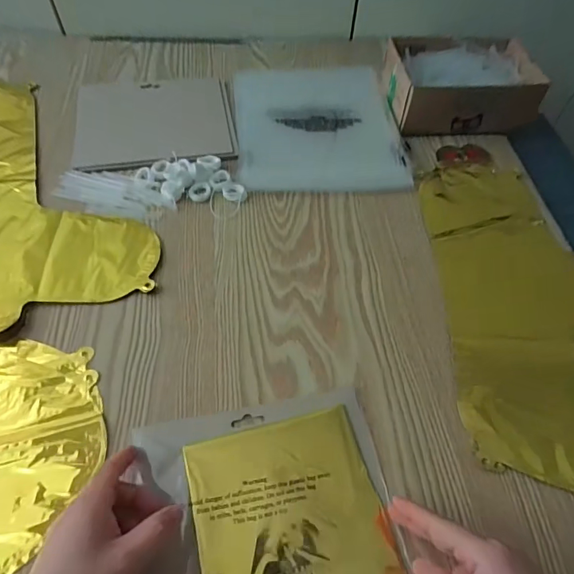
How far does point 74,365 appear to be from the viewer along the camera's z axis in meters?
0.39

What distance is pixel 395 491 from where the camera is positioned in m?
0.34

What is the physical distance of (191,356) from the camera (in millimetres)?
403

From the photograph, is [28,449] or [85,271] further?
[85,271]

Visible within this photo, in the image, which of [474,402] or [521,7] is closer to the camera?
[474,402]

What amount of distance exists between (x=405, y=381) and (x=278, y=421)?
122 mm

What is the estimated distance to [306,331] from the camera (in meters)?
0.42

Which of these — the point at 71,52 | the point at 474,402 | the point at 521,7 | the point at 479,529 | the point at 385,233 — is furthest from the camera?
the point at 521,7

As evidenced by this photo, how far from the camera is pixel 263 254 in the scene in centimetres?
47.5

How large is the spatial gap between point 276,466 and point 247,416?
48mm

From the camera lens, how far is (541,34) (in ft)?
3.04

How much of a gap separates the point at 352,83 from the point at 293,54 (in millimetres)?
147

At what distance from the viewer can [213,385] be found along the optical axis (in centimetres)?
38.8

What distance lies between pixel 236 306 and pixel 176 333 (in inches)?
2.51

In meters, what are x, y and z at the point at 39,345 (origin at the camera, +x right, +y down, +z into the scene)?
(-0.230, 0.055, 0.405)

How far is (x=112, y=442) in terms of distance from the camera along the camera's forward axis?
0.36 metres

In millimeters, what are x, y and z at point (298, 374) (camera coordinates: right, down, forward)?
(10, 80, 397)

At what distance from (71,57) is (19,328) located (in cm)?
47.0

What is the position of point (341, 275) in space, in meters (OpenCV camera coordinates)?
(0.057, -0.012, 0.463)

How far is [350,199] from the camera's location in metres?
0.53

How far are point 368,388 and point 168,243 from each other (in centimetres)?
25.8

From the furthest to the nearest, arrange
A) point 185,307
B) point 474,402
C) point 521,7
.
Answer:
point 521,7, point 185,307, point 474,402

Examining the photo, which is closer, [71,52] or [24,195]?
[24,195]
